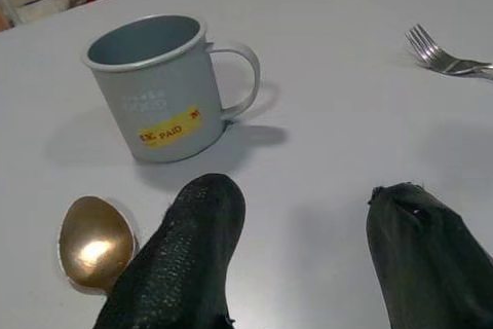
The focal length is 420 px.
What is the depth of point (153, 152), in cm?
27.7
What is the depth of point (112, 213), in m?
0.241
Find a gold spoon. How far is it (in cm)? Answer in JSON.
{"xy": [96, 242], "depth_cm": 22.8}
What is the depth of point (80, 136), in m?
0.328
